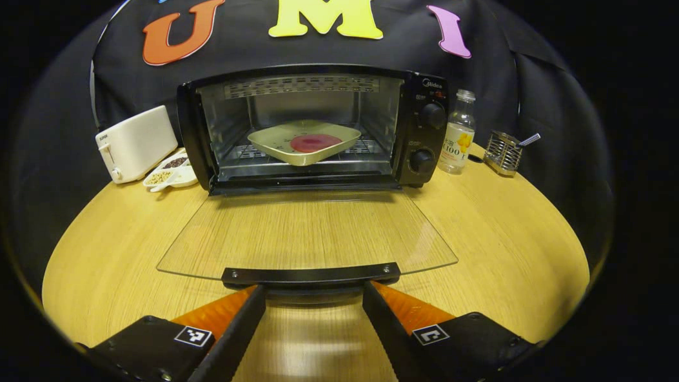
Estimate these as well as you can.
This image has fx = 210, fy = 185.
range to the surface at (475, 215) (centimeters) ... 25.9
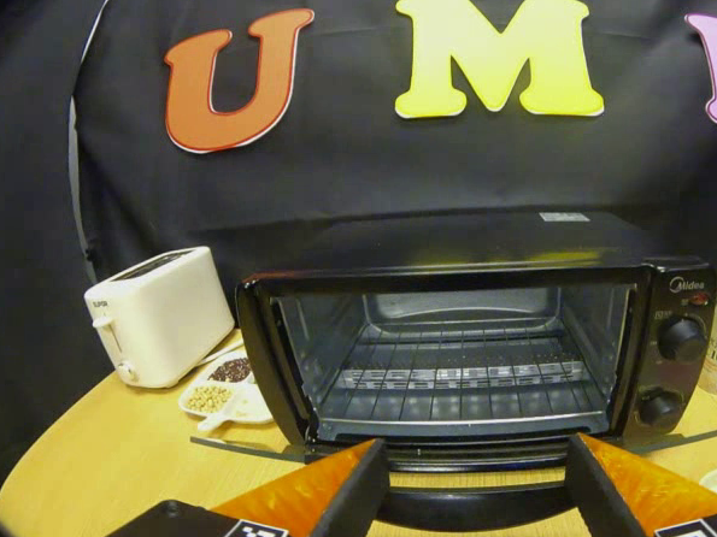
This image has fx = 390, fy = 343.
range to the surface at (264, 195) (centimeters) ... 61.2
